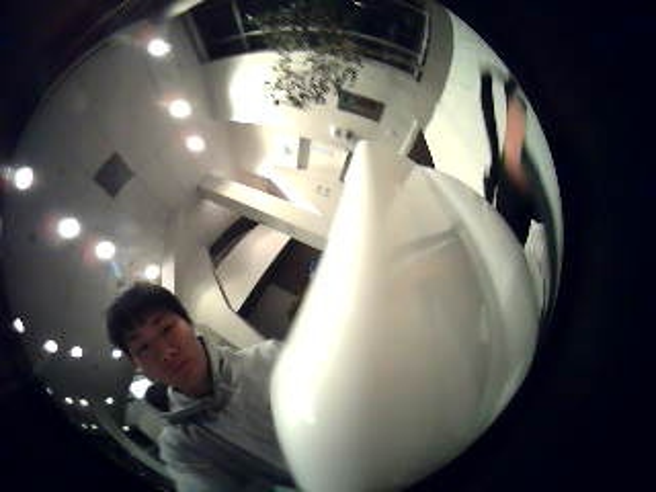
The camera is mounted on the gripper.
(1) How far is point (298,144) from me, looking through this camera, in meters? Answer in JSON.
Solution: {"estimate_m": 3.229}
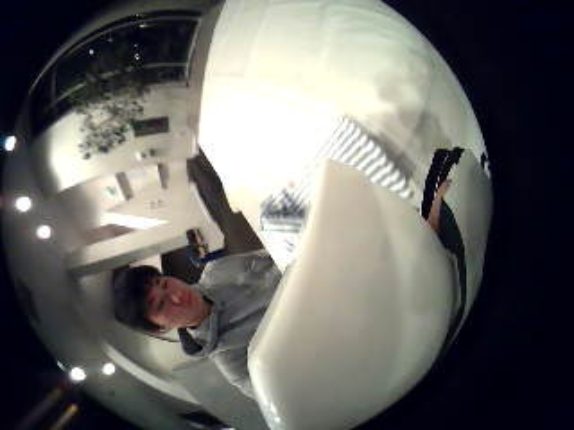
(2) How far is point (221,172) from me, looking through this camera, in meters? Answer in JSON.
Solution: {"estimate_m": 0.597}
